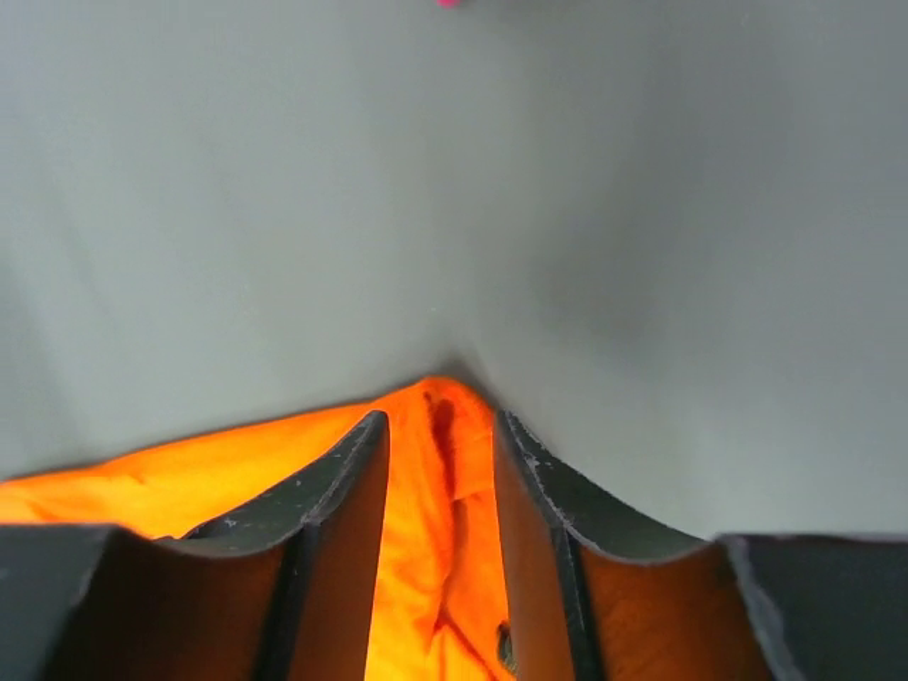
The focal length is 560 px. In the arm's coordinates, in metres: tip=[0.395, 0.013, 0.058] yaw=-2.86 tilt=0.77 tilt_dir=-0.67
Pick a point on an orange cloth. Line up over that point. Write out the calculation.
Orange cloth: at (440, 613)
Spot straight below the gripper: (506, 375)
Gap right in the picture ≈ -0.024 m
Gap up in the picture ≈ -0.104 m
Picture right, in the arm's axes = (cos(yaw), sin(yaw)) = (cos(-2.86), sin(-2.86)) = (-0.961, -0.278)
Picture up, in the arm's axes = (-sin(yaw), cos(yaw)) = (0.278, -0.961)
Move = gap right × picture right + gap up × picture up = -0.024 × (-0.961, -0.278) + (-0.104) × (0.278, -0.961) = (-0.006, 0.107) m
Goal = tip + move = (0.395, 0.013) + (-0.006, 0.107) = (0.389, 0.120) m
Distance to move = √((-0.006)² + 0.107²) = 0.107 m
Lined up already (within 0.02 m)? 0.107 ≥ 0.02, so no
